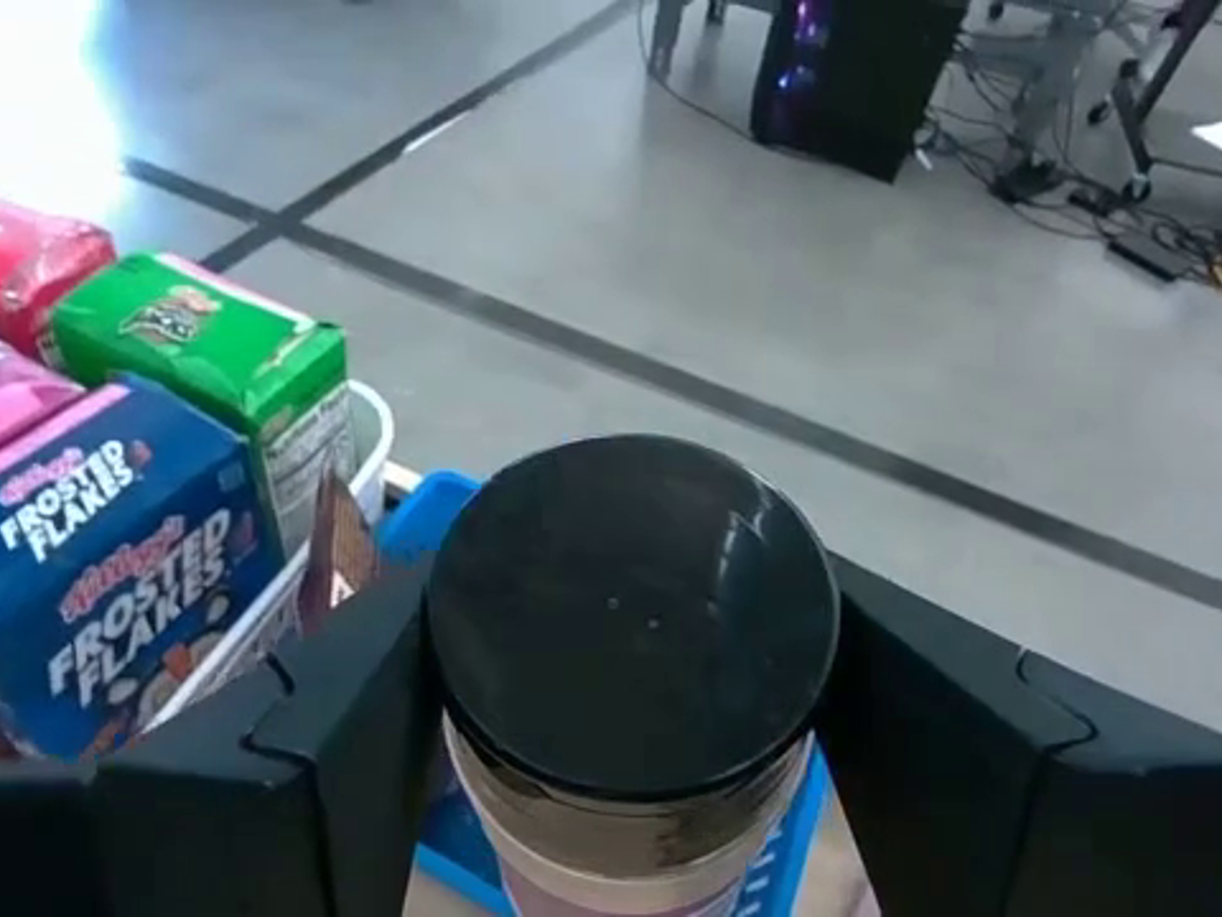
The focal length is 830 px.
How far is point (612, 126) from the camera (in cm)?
246.2
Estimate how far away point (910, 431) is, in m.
1.664
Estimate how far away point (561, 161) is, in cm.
229.2
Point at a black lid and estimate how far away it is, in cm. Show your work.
Location: (627, 612)
Endpoints: (428, 618), (836, 618)
Span in pixels = 836 - 428 = 408 px
True span ≈ 4.2 cm
Depth = focal length * true span / span in pixels = 830 * 4.2 / 408 = 8.5 cm
